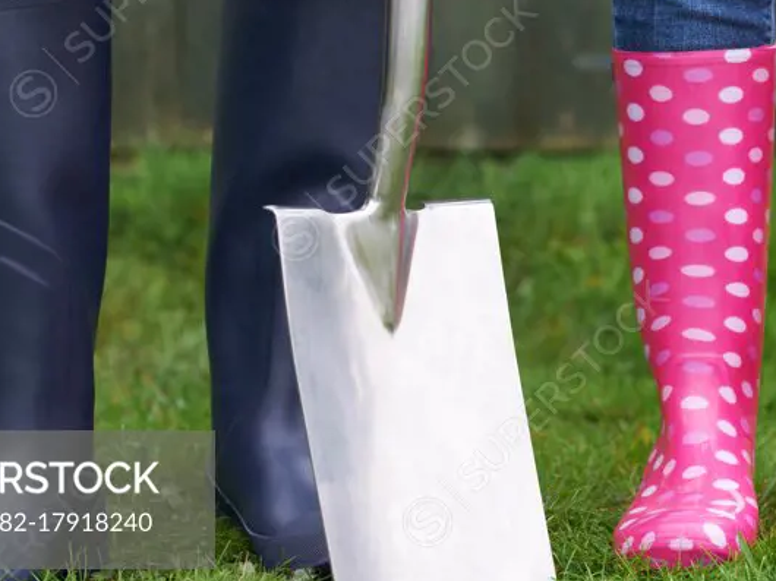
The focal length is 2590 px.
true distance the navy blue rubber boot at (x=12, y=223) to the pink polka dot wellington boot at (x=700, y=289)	0.5 m
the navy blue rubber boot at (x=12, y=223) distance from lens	1.7 m
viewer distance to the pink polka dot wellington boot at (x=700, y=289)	1.8 m
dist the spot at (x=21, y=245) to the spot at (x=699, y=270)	0.5 m
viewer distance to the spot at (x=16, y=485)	1.7 m
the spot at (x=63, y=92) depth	1.7 m
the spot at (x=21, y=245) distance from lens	1.7 m
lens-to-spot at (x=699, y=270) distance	1.8 m
